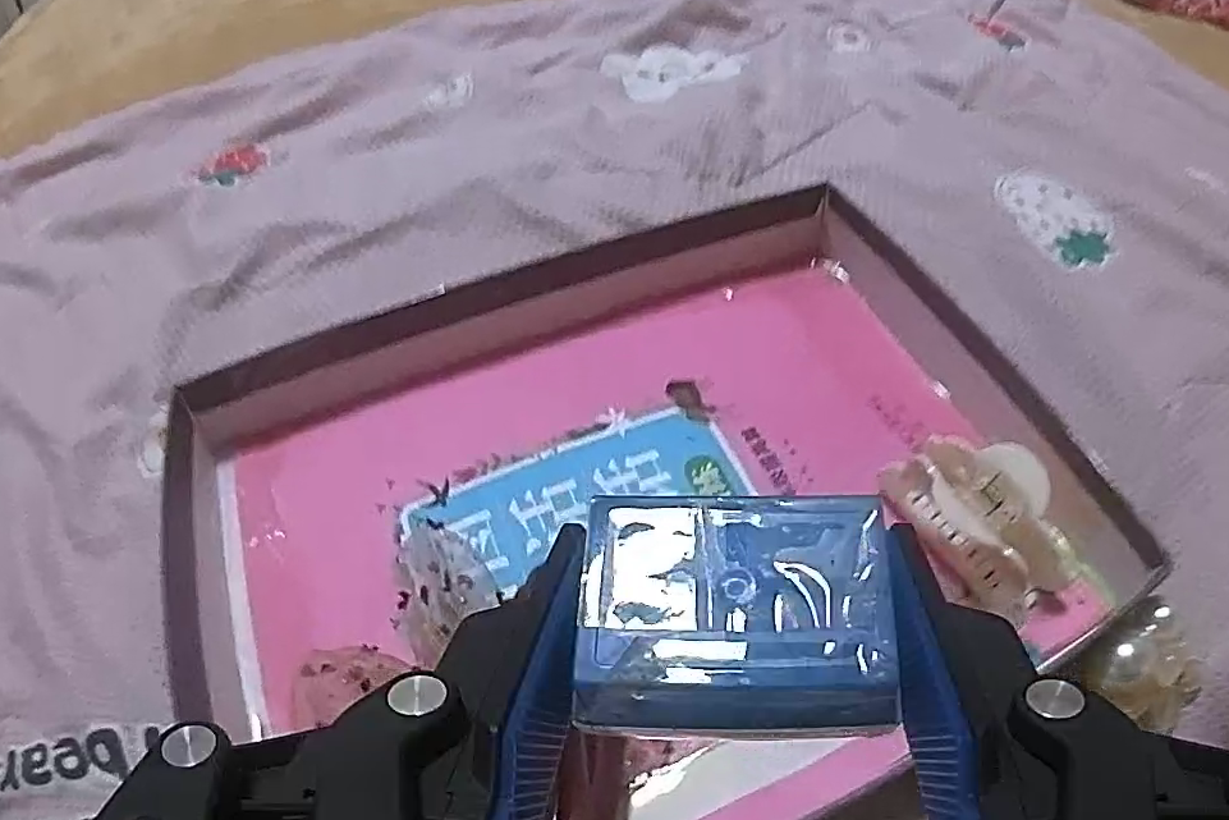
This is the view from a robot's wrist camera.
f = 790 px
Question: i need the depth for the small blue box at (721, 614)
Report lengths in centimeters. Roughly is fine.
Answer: Estimated at 9 cm.

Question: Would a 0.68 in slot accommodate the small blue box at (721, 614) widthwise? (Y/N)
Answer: N.

